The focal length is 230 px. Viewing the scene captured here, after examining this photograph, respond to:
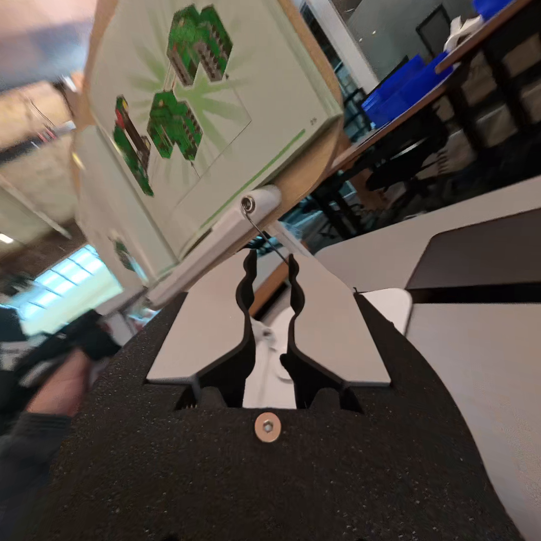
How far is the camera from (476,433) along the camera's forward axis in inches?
4.66

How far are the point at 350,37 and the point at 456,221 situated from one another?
12.342 ft

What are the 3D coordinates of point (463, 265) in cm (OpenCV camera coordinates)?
(17.7, -0.4, 20.7)

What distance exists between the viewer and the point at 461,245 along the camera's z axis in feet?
0.753

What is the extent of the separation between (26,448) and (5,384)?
7.0 centimetres

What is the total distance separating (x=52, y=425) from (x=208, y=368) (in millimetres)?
272

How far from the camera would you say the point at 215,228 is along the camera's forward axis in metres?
0.173

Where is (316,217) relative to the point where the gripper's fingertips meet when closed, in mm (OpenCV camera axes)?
(935, -1070, 4522)

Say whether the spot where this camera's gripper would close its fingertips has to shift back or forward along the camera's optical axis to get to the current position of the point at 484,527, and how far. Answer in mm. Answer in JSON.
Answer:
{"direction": "back", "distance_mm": 103}

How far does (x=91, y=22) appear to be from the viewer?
5.278 ft

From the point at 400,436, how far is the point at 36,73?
2.428 m

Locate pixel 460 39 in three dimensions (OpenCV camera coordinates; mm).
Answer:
(898, -1093, 1073)

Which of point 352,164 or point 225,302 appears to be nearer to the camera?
point 225,302

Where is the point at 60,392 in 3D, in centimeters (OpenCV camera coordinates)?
(-21.1, 12.2, 22.8)

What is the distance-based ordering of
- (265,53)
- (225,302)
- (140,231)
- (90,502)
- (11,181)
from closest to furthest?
(90,502) → (225,302) → (265,53) → (140,231) → (11,181)

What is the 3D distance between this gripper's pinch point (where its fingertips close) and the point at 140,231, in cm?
16.8

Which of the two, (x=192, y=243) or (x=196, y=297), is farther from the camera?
(x=192, y=243)

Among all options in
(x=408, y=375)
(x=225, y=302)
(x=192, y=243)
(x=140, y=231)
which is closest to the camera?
(x=408, y=375)

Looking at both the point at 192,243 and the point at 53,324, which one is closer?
the point at 192,243

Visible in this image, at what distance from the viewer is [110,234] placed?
11.24 inches

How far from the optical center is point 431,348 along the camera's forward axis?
16.9cm

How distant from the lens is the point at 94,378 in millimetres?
256

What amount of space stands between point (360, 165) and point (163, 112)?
1.602 m

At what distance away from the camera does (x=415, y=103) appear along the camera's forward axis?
1.079m

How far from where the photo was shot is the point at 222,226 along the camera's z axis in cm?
16.7

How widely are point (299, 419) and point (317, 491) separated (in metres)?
0.012

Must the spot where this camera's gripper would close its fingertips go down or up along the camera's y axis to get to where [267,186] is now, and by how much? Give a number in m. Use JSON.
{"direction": "up", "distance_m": 0.048}
